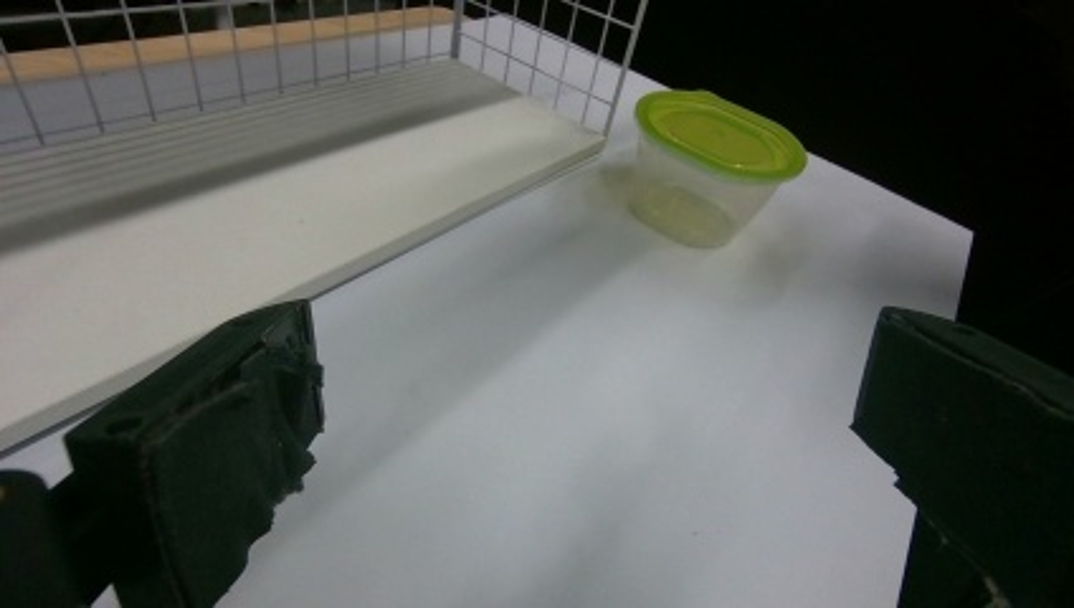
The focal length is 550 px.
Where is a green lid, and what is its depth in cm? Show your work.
Pixel: (692, 120)
Edge pixels: (641, 100), (801, 171)
Apparent size = sqrt((801 - 641)**2 + (171 - 100)**2) = 175 px
True size ~ 10.2 cm
Distance from the camera = focal length * true size / apparent size = 550 * 10.2 / 175 = 32.1 cm
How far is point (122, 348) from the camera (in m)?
0.195
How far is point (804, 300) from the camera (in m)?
0.323
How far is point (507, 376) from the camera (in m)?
0.237
